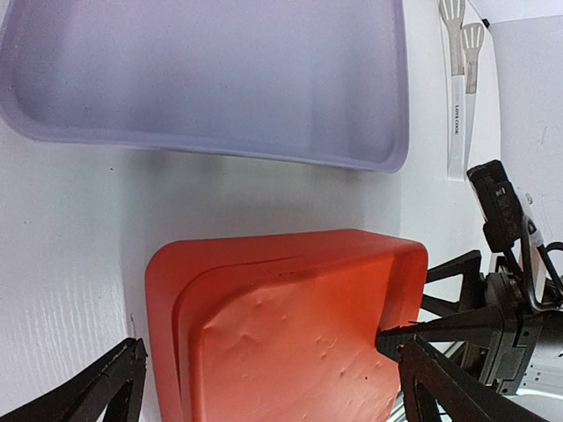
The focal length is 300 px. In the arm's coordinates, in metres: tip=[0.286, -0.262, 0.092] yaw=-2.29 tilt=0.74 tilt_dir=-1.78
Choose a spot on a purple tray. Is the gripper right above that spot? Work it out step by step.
Purple tray: pixel (280, 79)
Where the gripper would land: (243, 339)
Offset right in the picture ≈ 0.069 m
Offset up in the picture ≈ 0.125 m
Picture right, in the arm's axes = (cos(yaw), sin(yaw)) = (cos(-2.29), sin(-2.29)) = (-0.659, -0.752)
Picture up, in the arm's axes = (-sin(yaw), cos(yaw)) = (0.752, -0.659)
Move = offset right × picture right + offset up × picture up = 0.069 × (-0.659, -0.752) + 0.125 × (0.752, -0.659) = (0.049, -0.134) m
Target = tip + move = (0.286, -0.262) + (0.049, -0.134) = (0.335, -0.396) m
Distance to move = √(0.049² + (-0.134)²) = 0.143 m
Lined up (within 0.02 m)? 0.143 ≥ 0.02, so no
